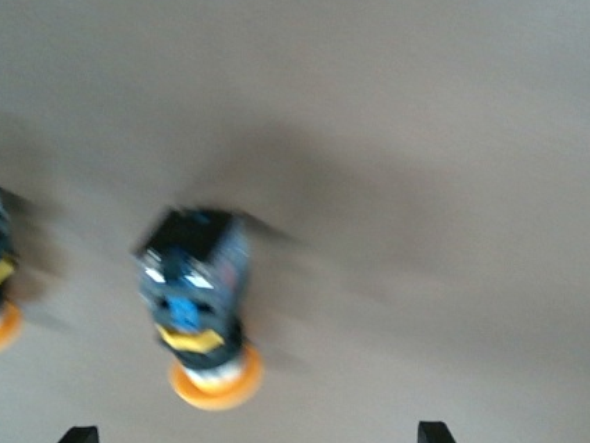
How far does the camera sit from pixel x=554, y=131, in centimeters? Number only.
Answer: 16.6
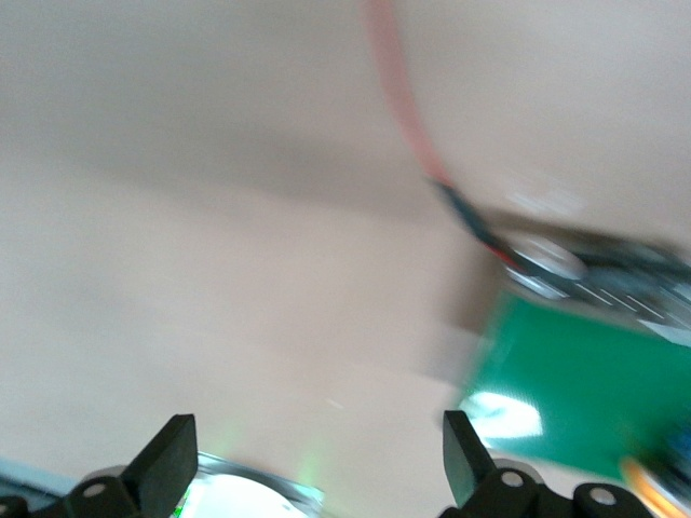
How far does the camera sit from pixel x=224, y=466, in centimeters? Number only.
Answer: 61.0
